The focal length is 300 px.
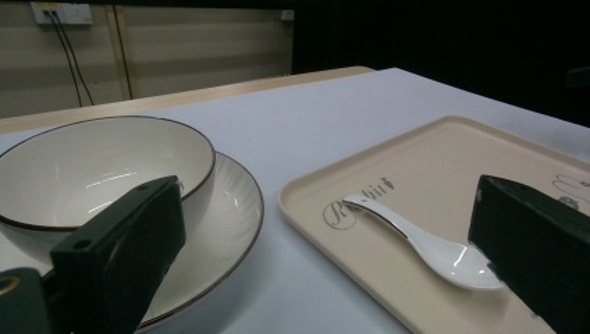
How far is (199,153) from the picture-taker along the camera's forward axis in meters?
0.206

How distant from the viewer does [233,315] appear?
0.175 meters

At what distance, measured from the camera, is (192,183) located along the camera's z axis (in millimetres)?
209

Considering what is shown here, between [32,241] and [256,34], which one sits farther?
[256,34]

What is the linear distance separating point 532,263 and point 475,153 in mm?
367

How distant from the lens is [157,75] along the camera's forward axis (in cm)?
137.5

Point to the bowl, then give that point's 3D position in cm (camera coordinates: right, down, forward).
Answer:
(98, 167), at (-13.4, 0.1, 20.5)

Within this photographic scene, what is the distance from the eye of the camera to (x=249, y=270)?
20.2 cm

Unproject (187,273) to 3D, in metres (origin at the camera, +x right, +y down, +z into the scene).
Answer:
(-0.068, 0.068, 0.191)

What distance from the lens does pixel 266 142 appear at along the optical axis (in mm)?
351

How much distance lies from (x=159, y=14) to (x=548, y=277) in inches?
59.31

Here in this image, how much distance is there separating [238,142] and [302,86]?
231 millimetres

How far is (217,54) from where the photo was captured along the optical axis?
1.511 meters

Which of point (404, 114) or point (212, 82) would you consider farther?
point (212, 82)

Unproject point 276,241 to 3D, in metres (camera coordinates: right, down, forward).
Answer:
(-0.013, 0.056, 0.227)

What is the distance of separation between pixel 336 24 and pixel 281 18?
1.192 feet

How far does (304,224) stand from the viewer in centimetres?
24.2

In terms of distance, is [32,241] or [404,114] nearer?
[32,241]
